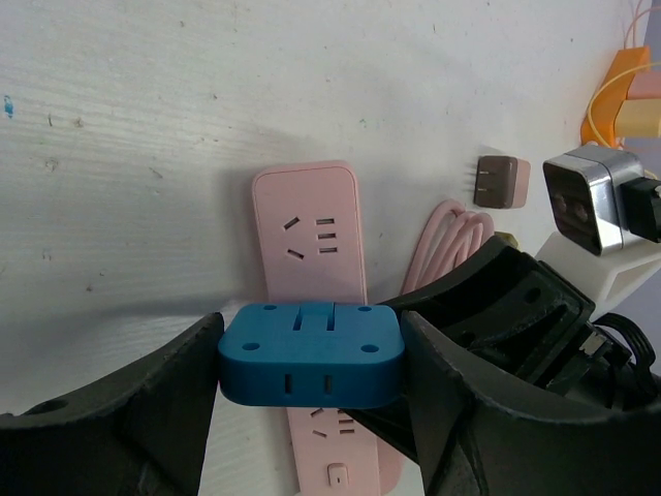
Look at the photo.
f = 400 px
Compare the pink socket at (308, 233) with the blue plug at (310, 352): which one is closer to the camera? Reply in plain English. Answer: I'd say the blue plug.
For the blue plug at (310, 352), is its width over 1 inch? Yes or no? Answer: yes
